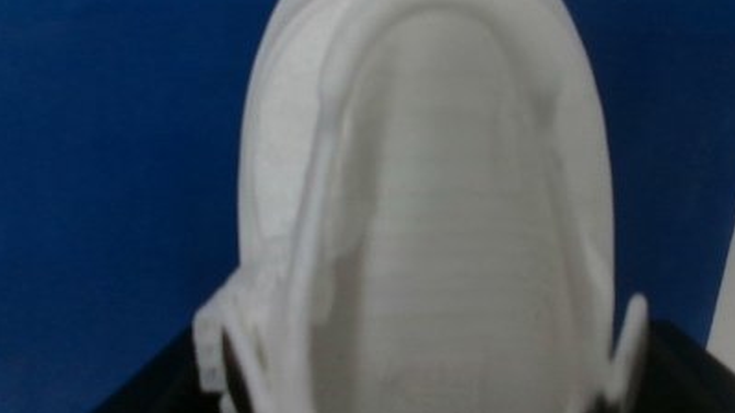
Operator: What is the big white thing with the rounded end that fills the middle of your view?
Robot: I can't tell; a smooth, arch-shaped white object
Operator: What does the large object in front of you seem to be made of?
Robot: It looks like it's made of plastic.
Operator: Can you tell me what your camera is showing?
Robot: I see a blurry close-up of a pale object with a rounded top and a raised rim, in front of a deep blue background.
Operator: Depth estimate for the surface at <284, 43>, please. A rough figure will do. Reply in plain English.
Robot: From where the picture was taken, the surface at <284, 43> is about 11 centimeters away.
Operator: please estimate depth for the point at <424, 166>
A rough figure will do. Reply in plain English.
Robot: From the lens, the point at <424, 166> is about 11 centimeters away.
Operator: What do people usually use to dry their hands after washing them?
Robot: A towel
